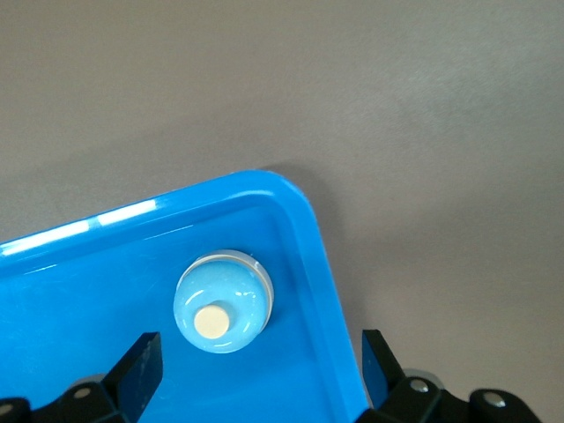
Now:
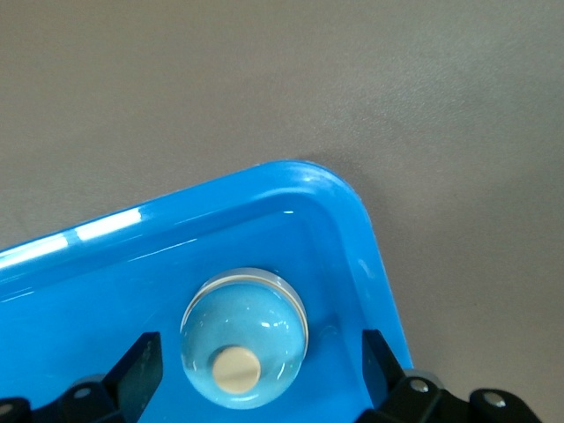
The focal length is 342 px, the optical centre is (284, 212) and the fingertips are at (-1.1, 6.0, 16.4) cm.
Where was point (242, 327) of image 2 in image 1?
[219, 293]
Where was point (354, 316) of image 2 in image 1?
[306, 292]
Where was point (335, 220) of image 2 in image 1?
[290, 217]
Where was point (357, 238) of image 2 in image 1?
[306, 232]
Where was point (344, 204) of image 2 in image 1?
[297, 206]
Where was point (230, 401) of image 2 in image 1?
[208, 345]
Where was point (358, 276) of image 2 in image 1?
[306, 261]
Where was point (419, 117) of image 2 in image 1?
[366, 136]
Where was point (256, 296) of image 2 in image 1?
[232, 271]
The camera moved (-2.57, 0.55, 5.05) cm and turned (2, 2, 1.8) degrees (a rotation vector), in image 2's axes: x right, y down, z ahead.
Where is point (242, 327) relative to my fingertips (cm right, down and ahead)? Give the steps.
Same point in image 1: (219, 293)
Lens distortion: small
With the camera's turn undone = (219, 293) rotated by (-2, -2, -1.8) degrees = (209, 309)
Disparity in x = 209 - 242 = -33 px
Pixels from centre = 209 - 284 = -75 px
Depth = (focal length * move right - pixels from centre * move ahead) / disparity = (342 * (-2.57) - (-75) * 5.05) / (-33) = (-878.94 - (-378.75)) / (-33) = -500.19 / (-33) = 15.2 cm
Right of the camera = (x - centre x) * depth / focal length = (242 - 284) * 15.2 / 342 = -1.9 cm
Down from the camera = (y - centre y) * depth / focal length = (327 - 212) * 15.2 / 342 = 5.1 cm
From the fingertips = (right, down, depth) - fingertips = (-1.9, 5.1, 15.2) - (-1.1, 6.0, 16.4) = (-0.8, -0.9, -1.2) cm
Between the fingers? maybe
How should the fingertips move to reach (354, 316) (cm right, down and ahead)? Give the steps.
Same point in image 1: (306, 292)
Lens distortion: small
With the camera's turn undone = (306, 292) rotated by (-2, -2, -1.8) degrees = (297, 304)
Disparity in x = 297 - 354 = -57 px
Pixels from centre = 297 - 284 = 13 px
Depth = (focal length * move right - pixels from centre * move ahead) / disparity = (342 * (-2.57) - 13 * 5.05) / (-57) = (-878.94 - 65.65) / (-57) = -944.59 / (-57) = 16.6 cm
Right of the camera = (x - centre x) * depth / focal length = (354 - 284) * 16.6 / 342 = 3.4 cm
Down from the camera = (y - centre y) * depth / focal length = (316 - 212) * 16.6 / 342 = 5.0 cm
From the fingertips = (right, down, depth) - fingertips = (3.4, 5.0, 16.6) - (-1.1, 6.0, 16.4) = (4.5, -1.0, 0.2) cm
Between the fingers? maybe
